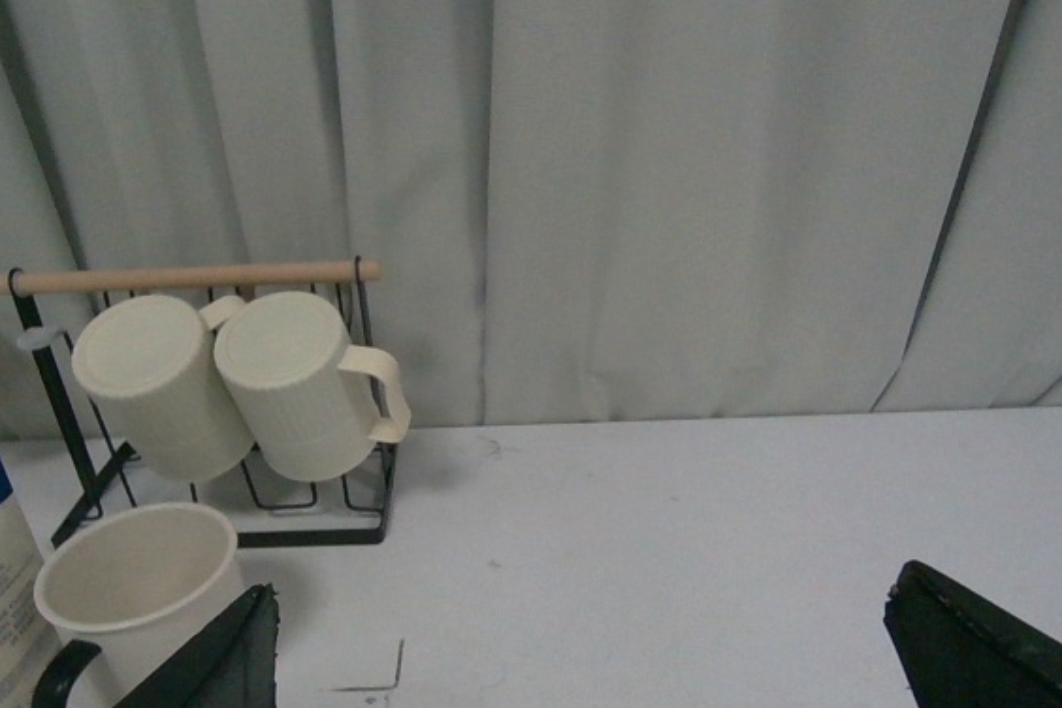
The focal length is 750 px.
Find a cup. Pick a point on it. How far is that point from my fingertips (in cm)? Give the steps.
Where the fingertips would meet: pixel (551, 589), depth: about 10.0 cm
Cup: pixel (134, 590), depth: about 41.8 cm
Forward = object depth - fingertip depth = 41.8 - 10.0 = 31.8 cm
Right of the fingertips: about -20.8 cm
Down from the fingertips: about 7.2 cm
Total distance = sqrt(forward^2 + right^2 + down^2) = sqrt(31.8^2 + (-20.8)^2 + 7.2^2) = 38.7 cm
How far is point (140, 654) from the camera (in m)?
0.340
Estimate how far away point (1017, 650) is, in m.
0.078
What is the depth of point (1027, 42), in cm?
45.7
